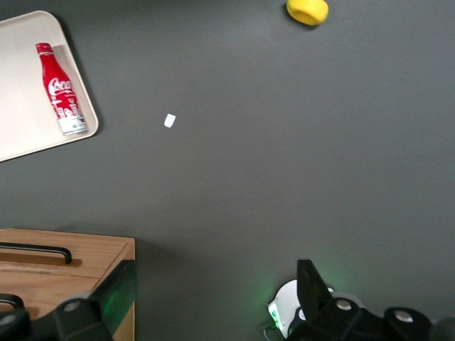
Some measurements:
Q1. Which way should the wrist camera pan, left or right, to bring the bottle located at column 55, row 79 to the middle of the image?
A1. Left

Q2. Suppose a toy car drives from the bottle located at column 55, row 79 straight to the photo's right side. Does it have to cross the middle of the photo?
A2. Yes

